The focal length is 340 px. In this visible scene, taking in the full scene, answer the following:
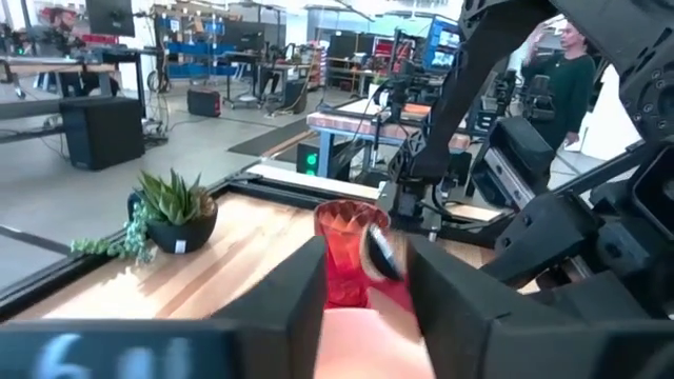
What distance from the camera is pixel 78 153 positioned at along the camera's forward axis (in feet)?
9.986

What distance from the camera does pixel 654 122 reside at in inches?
7.63

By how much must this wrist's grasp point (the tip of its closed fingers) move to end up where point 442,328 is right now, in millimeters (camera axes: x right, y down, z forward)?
(14, 12, -32)

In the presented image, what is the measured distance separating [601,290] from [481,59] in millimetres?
346

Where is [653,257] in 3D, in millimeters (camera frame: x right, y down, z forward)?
(134, 28, 144)

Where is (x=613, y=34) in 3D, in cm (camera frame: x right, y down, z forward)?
(19.2, -11.1, 23.7)

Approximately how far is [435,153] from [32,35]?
4.408 metres

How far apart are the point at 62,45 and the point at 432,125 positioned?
4293mm

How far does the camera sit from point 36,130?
10.081 feet

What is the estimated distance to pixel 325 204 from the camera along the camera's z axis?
41.1 cm

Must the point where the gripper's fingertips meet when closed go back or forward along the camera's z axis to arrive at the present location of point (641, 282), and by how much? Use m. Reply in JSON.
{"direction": "forward", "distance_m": 0.038}

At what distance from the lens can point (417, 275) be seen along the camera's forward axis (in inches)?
3.64

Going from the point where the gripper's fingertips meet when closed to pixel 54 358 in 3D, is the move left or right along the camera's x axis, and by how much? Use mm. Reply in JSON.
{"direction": "left", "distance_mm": 40}

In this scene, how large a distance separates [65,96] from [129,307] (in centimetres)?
405.3

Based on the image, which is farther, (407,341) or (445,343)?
(407,341)

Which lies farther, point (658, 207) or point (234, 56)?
point (234, 56)

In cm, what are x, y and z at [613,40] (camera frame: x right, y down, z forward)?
(19.2, -10.7, 23.6)

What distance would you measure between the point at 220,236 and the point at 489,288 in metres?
0.536

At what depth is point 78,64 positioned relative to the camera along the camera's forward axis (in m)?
3.150

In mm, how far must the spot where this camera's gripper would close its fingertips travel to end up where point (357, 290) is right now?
293

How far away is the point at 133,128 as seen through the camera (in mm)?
3369

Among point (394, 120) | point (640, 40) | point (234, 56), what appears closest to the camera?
point (640, 40)

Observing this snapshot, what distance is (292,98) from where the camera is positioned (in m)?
5.254

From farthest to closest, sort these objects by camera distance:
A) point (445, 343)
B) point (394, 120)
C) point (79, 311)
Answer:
point (394, 120) → point (79, 311) → point (445, 343)

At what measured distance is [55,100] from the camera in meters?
3.058

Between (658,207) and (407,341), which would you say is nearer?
(658,207)

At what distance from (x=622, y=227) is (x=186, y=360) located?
0.186 m
